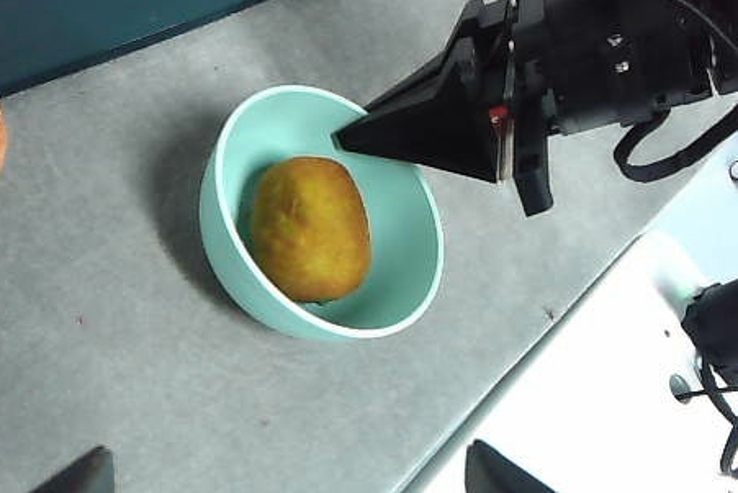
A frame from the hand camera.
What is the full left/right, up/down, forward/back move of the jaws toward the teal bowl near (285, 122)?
It needs 0.004 metres to the left, 0.020 metres up and 0.253 metres forward.
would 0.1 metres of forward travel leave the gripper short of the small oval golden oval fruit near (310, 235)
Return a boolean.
true
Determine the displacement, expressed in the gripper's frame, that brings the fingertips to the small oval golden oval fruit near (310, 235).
Measured from the fingertips in the gripper frame, the small oval golden oval fruit near (310, 235) lies 0.007 metres to the right, 0.022 metres down and 0.208 metres forward.
